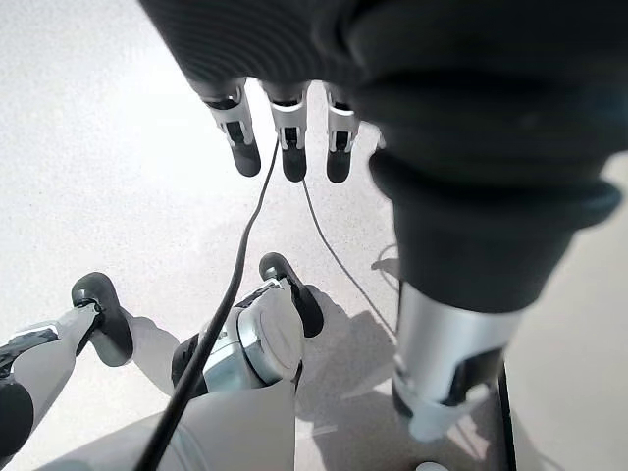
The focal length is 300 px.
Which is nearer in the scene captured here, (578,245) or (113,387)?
(578,245)

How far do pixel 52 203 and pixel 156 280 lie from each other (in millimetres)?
260

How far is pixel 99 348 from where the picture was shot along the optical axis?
0.646 m

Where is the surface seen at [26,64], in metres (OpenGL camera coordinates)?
(-0.567, 0.388, -0.617)

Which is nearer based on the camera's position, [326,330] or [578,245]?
[578,245]

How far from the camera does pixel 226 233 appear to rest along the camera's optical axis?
632 mm

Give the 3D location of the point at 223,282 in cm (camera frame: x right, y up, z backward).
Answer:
(-18.0, -5.2, -64.1)

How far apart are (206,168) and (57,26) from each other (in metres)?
0.406

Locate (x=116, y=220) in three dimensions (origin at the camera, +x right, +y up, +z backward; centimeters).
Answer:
(-39.5, 7.7, -63.3)

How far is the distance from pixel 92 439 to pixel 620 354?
3.151ft

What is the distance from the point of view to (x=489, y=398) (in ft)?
2.071

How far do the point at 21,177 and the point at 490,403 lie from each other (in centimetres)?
107.3

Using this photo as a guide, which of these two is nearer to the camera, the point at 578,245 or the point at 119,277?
the point at 578,245

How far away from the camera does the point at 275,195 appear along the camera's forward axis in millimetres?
626

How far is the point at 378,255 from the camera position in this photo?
626 millimetres

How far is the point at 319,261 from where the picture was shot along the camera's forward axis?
636 millimetres

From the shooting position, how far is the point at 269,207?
0.629 m

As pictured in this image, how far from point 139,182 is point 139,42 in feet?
0.883

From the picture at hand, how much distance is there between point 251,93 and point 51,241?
51.5 centimetres

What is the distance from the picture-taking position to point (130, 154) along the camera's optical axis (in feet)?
2.038

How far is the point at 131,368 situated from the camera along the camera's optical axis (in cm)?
66.6
